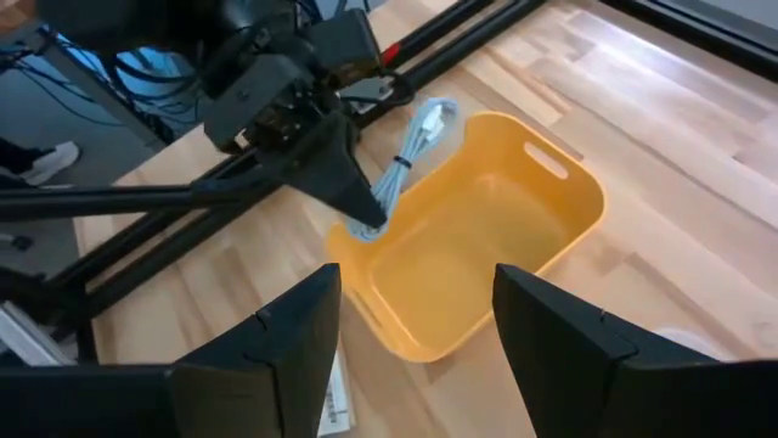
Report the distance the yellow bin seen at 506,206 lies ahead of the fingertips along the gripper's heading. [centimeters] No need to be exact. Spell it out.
Twenty-eight centimetres
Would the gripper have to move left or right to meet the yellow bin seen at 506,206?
Right
